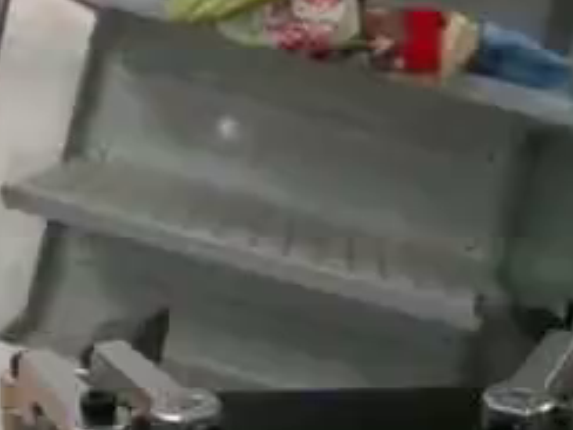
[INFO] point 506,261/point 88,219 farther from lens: point 506,261
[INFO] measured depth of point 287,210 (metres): 1.59
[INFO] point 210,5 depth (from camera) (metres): 1.20
